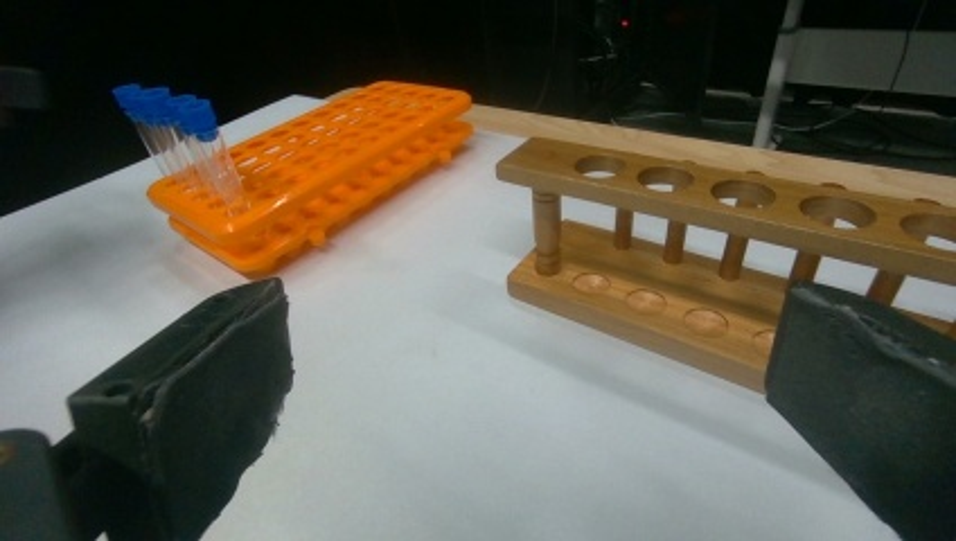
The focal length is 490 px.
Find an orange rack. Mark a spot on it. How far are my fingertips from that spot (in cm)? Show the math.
Where the fingertips would meet: at (515, 298), depth ≈ 11.2 cm
Orange rack: at (321, 167), depth ≈ 35.6 cm
Ahead = object depth - fingertip depth = 35.6 - 11.2 = 24.4 cm
Right of the fingertips ≈ -12.2 cm
Down from the fingertips ≈ -8.1 cm
Straight-line distance = √(ahead² + right² + down²) = √(24.4² + (-12.2)² + (-8.1)²) = 28.5 cm
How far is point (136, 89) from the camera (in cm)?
30.8
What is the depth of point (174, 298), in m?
0.328
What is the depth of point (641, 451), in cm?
20.1
